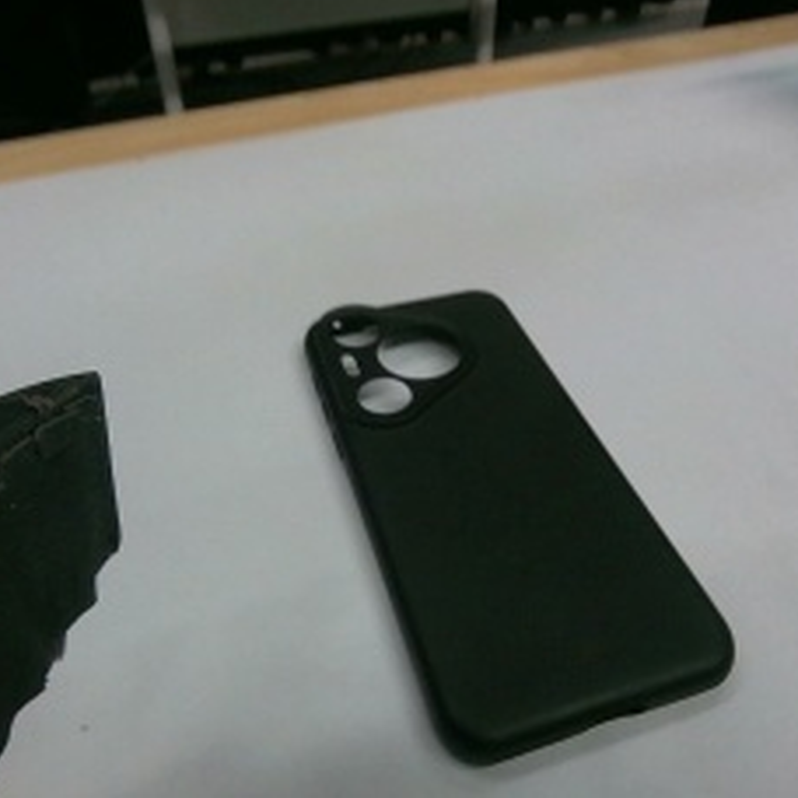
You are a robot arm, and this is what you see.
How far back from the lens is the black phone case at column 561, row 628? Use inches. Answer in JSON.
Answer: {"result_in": 7.4}
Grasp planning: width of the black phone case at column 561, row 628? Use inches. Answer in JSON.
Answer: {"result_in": 2.9}
